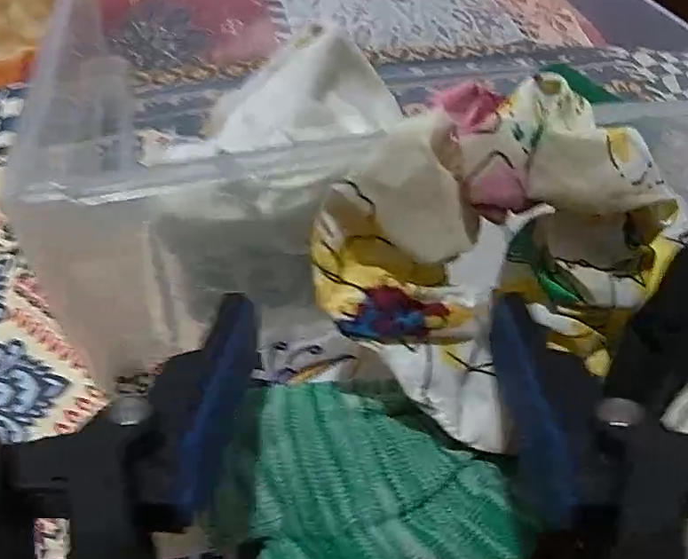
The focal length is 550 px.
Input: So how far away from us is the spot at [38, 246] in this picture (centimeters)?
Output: 9.8 centimetres
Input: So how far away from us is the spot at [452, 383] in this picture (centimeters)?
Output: 11.6 centimetres
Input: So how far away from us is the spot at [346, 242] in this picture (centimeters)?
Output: 11.2 centimetres
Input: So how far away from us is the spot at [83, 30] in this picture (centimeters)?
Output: 16.1 centimetres
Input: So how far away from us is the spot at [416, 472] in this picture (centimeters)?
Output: 11.5 centimetres
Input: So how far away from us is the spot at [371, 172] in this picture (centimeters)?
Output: 10.0 centimetres
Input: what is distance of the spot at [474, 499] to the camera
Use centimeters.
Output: 11.1 centimetres
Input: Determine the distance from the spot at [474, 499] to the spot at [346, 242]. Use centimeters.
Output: 6.3 centimetres
